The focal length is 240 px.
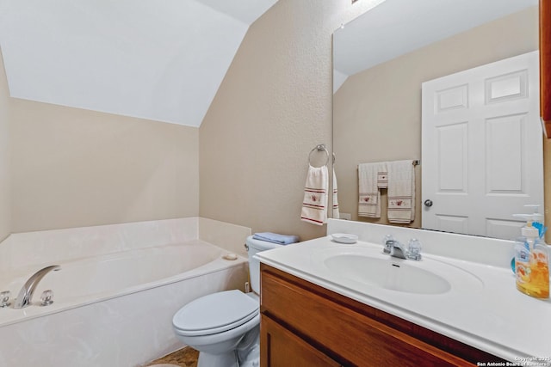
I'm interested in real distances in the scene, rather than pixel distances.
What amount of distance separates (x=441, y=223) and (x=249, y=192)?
1422mm

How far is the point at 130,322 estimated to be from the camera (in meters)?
1.53

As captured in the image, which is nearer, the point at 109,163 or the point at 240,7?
the point at 240,7

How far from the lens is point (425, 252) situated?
1031 millimetres

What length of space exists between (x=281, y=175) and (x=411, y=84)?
0.98m

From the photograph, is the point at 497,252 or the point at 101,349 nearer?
the point at 497,252

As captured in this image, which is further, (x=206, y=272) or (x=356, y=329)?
(x=206, y=272)

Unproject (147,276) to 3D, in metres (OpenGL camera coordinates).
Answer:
(-1.22, -0.89, -2.29)

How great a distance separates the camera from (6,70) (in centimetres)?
176

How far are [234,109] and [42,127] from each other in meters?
1.59

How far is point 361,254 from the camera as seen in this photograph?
104 cm

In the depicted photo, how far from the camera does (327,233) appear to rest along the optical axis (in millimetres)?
1406

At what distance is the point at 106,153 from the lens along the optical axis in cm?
227

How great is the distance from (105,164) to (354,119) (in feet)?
7.38

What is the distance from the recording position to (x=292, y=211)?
5.58ft

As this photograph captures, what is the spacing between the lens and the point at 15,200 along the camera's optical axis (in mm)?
1901

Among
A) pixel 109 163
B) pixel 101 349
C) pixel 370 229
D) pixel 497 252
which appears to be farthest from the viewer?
pixel 109 163

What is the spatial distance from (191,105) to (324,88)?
1.64 meters

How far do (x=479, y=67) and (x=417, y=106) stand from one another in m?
0.24

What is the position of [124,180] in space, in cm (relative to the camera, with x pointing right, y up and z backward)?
(-149, 3, -237)

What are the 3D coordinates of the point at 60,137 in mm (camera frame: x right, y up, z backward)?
(-1848, 400, -2068)

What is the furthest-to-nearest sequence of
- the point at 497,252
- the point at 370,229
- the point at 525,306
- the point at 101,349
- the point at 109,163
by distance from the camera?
the point at 109,163 > the point at 101,349 > the point at 370,229 > the point at 497,252 > the point at 525,306

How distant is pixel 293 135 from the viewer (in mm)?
1687
